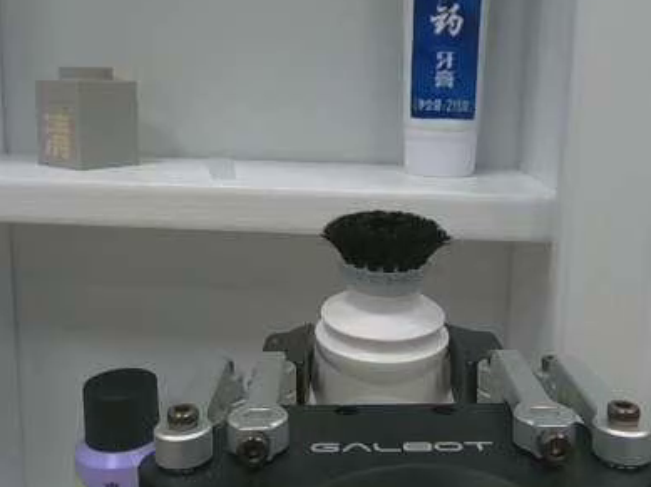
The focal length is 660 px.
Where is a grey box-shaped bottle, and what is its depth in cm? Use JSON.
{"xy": [87, 111], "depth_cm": 28.3}
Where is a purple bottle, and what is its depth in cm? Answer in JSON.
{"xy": [121, 412], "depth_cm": 29.5}
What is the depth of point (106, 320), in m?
0.357
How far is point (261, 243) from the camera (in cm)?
34.6
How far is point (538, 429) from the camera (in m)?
0.123
